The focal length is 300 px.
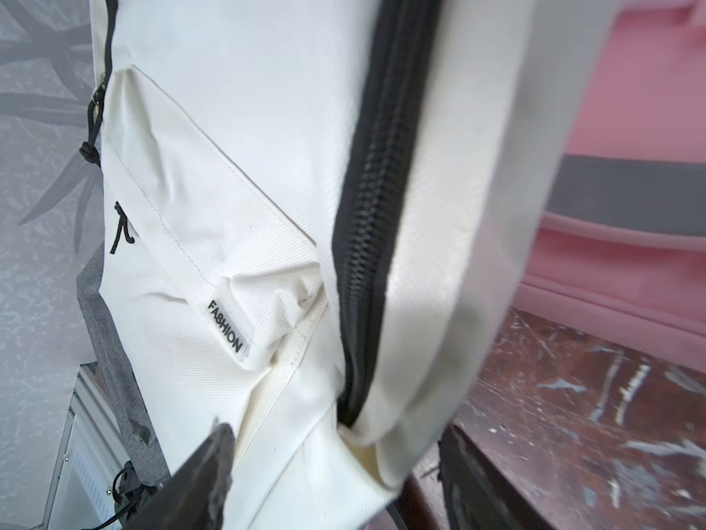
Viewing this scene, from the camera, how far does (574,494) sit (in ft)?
0.555

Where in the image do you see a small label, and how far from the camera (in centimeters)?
(228, 332), 14.8 centimeters

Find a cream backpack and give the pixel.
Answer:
[242, 138]

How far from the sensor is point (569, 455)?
0.172m

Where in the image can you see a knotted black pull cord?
[92, 138]

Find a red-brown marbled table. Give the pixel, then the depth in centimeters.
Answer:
[609, 413], 16.7 centimeters

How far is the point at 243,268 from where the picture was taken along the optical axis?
0.467ft

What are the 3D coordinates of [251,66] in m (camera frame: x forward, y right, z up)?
(0.122, -0.043, 0.077)

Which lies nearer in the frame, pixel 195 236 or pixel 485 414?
pixel 195 236

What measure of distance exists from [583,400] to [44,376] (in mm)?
699

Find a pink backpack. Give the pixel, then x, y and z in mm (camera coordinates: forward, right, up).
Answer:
(677, 92), at (139, 140, 70)

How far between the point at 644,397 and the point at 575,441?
0.039 metres

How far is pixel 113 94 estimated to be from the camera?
219 millimetres

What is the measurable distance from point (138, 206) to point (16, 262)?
14.64 inches

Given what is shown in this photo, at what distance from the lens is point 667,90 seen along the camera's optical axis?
141 millimetres

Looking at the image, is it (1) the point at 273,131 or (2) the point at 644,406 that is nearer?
(1) the point at 273,131

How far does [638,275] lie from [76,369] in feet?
2.358

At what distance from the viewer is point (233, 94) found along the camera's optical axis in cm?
13.2

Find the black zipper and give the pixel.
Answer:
[369,206]

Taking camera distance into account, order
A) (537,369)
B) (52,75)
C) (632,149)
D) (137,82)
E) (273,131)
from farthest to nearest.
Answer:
(52,75) → (137,82) → (537,369) → (632,149) → (273,131)

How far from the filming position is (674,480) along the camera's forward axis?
153 mm

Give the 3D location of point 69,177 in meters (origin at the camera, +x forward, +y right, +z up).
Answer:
(0.414, -0.420, 0.121)

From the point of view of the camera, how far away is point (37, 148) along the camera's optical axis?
0.380m
